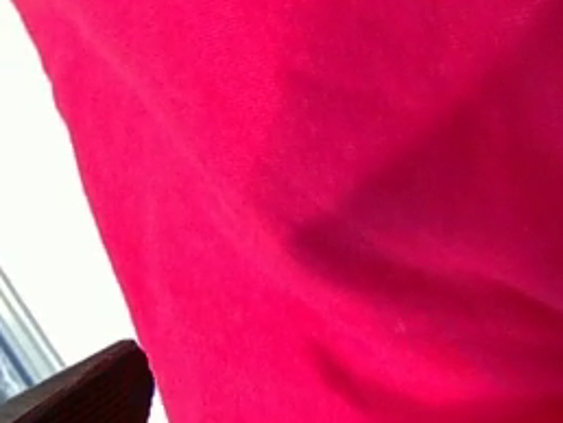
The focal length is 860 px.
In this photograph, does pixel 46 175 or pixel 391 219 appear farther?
pixel 46 175

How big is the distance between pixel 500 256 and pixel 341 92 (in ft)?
0.115

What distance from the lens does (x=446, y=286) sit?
0.133 m

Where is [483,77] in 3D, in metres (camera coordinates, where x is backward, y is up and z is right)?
(-0.113, 0.018, 0.027)

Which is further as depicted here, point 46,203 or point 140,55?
point 46,203

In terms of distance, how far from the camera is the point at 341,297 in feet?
0.482

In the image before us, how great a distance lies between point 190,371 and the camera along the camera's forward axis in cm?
20.6

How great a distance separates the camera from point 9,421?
0.351 ft

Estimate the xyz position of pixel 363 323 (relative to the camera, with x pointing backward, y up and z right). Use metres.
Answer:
(-0.147, -0.019, 0.014)

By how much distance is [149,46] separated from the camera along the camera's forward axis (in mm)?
162

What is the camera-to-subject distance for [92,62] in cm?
19.7

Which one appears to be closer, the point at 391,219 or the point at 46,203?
the point at 391,219

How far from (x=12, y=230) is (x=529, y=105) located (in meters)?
0.348

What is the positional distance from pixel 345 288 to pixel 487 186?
3.6cm

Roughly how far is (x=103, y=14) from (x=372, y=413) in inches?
3.60

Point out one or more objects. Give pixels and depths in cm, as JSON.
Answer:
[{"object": "crimson t-shirt", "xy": [540, 162], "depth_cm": 11.1}]

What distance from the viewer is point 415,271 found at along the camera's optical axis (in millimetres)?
135

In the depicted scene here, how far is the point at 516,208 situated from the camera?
116 millimetres
